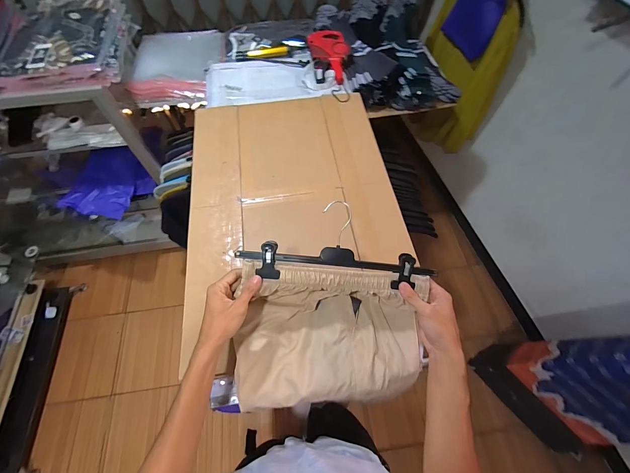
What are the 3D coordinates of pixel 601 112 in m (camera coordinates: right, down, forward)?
(1.110, -0.478, 1.084)

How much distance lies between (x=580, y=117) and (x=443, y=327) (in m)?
1.307

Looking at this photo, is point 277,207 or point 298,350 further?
point 277,207

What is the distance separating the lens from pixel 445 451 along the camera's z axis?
0.392m

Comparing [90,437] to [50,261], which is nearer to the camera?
[90,437]

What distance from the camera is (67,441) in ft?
4.094

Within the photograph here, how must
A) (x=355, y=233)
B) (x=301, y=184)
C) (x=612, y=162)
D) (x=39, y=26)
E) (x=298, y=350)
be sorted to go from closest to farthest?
1. (x=298, y=350)
2. (x=355, y=233)
3. (x=301, y=184)
4. (x=39, y=26)
5. (x=612, y=162)

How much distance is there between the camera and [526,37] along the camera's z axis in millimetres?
1255

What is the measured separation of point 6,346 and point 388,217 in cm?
164.2

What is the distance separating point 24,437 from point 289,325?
5.083 ft

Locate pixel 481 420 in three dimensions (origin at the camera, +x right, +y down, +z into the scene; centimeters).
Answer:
(77.5, 85.4, 129.9)

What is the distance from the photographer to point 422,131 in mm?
1794

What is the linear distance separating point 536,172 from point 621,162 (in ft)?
1.102

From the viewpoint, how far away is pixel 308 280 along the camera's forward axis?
1.593 ft

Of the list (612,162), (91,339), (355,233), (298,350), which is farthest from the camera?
(91,339)

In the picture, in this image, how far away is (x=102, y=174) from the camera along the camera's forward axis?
3.889 ft

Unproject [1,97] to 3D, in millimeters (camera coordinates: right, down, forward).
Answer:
(-856, -378, 764)

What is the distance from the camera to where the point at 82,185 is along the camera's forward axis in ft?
3.876

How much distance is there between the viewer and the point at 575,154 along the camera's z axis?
3.974ft

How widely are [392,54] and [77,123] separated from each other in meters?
1.183

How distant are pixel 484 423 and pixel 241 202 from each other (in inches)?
58.43

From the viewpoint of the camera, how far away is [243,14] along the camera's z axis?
5.732 ft

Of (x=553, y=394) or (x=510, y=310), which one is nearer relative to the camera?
(x=553, y=394)
